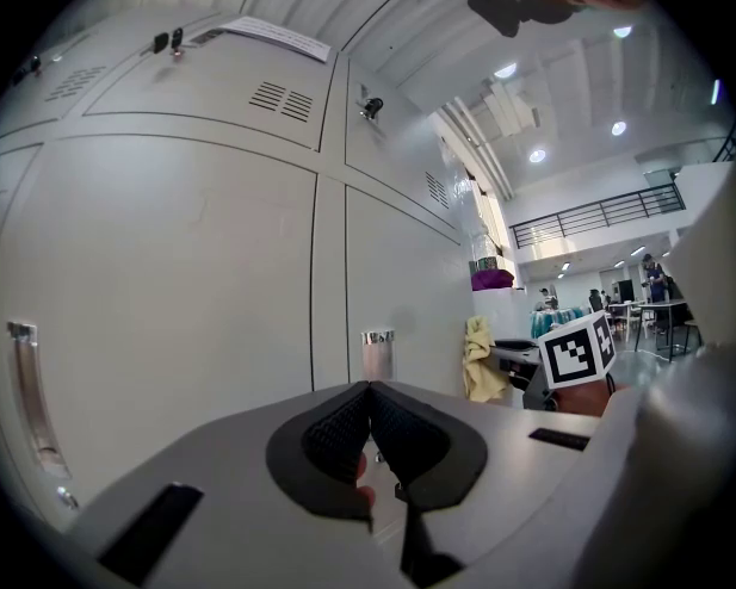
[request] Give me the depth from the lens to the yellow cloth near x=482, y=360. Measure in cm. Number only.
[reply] 26
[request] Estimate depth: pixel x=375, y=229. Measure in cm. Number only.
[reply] 18
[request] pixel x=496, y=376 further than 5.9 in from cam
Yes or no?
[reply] yes
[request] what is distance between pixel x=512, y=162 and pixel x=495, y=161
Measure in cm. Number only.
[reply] 83
